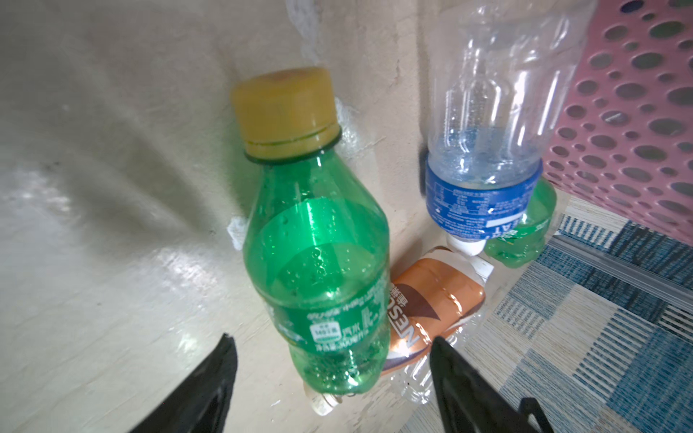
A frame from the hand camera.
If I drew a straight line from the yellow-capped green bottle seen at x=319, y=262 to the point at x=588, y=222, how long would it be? About 85cm.
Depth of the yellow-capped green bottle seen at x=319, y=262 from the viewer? About 8cm.
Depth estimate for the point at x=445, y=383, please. About 8cm.
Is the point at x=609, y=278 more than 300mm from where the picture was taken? Yes.
